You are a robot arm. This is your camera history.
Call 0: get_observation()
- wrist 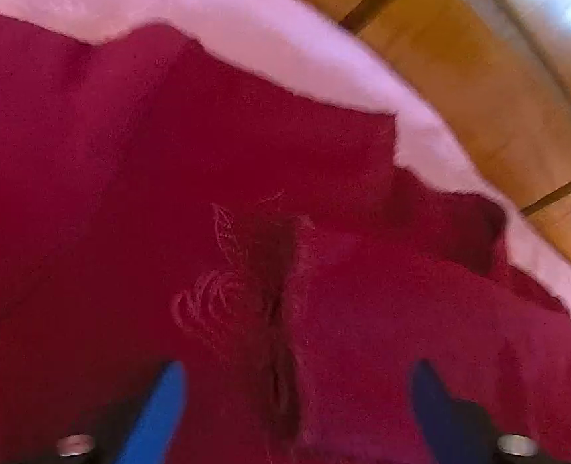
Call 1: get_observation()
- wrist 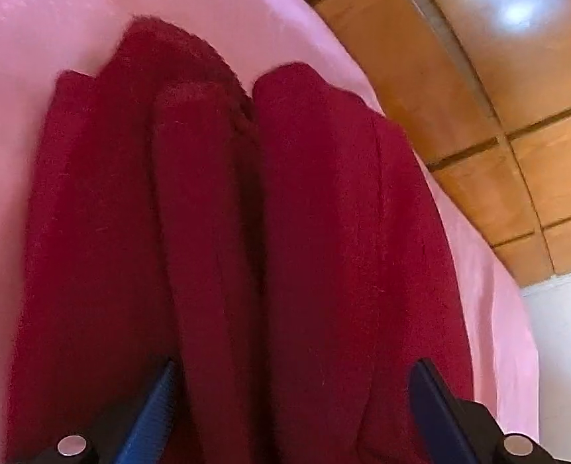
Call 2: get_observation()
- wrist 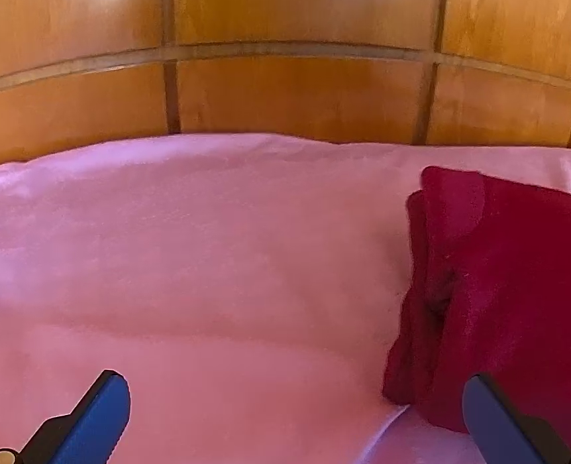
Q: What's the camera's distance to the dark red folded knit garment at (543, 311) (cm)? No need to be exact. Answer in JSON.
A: {"value_cm": 20}
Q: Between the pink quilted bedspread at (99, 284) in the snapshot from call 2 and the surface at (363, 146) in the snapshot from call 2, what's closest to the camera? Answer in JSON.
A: {"value": "pink quilted bedspread at (99, 284) in the snapshot from call 2"}
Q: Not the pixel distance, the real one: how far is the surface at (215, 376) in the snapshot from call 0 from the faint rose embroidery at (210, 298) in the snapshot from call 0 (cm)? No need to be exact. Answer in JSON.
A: {"value_cm": 3}
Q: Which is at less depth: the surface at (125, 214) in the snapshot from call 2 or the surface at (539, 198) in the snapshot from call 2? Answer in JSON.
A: {"value": "surface at (539, 198) in the snapshot from call 2"}
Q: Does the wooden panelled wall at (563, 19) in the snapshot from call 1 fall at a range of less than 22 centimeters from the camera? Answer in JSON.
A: {"value": false}
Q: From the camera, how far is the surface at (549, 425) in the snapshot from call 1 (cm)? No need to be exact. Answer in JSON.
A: {"value_cm": 96}
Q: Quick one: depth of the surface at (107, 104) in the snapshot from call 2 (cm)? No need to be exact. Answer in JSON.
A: {"value_cm": 51}
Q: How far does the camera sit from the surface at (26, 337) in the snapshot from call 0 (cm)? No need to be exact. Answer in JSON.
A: {"value_cm": 10}
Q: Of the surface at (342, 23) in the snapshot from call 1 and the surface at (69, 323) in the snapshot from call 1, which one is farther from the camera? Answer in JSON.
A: {"value": "surface at (342, 23) in the snapshot from call 1"}
